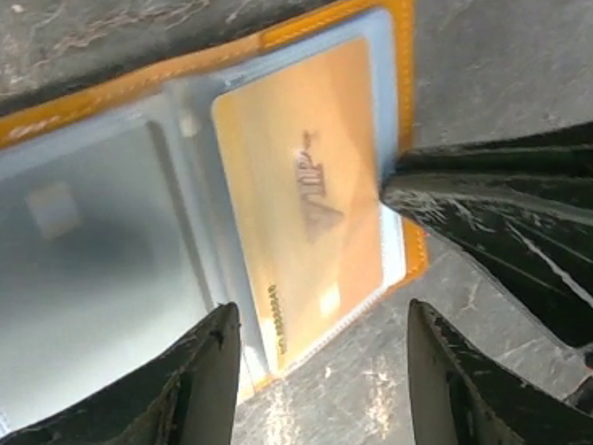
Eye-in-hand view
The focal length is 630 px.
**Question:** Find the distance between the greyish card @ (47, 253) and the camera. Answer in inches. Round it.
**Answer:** That's 6 inches.

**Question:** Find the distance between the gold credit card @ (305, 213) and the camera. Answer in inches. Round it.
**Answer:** That's 7 inches.

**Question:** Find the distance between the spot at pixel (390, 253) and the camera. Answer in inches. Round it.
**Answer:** That's 8 inches.

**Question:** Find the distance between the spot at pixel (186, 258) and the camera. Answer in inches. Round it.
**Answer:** That's 6 inches.

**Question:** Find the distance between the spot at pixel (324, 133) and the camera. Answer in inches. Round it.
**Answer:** That's 7 inches.

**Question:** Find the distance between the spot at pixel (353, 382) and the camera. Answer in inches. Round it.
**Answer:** That's 9 inches.

